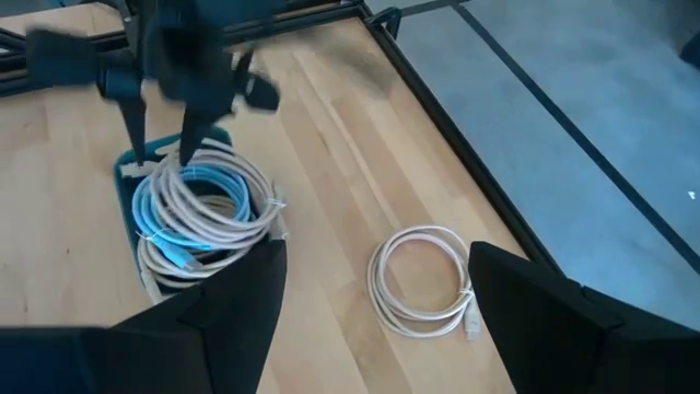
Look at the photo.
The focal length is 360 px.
**Question:** Point (550, 43) vs point (55, 195), which is nearer the lens?
Options: point (550, 43) | point (55, 195)
**Answer:** point (55, 195)

**Question:** Range to point (680, 46)?
Options: 4.62 meters | 2.15 meters
**Answer:** 2.15 meters

**Question:** How far does the camera sit from point (681, 236)?
Options: 0.79 meters | 1.53 meters
**Answer:** 1.53 meters

**Question:** Which one is closer up, point (510, 221) or point (494, 143)?
Options: point (510, 221) | point (494, 143)
**Answer:** point (510, 221)

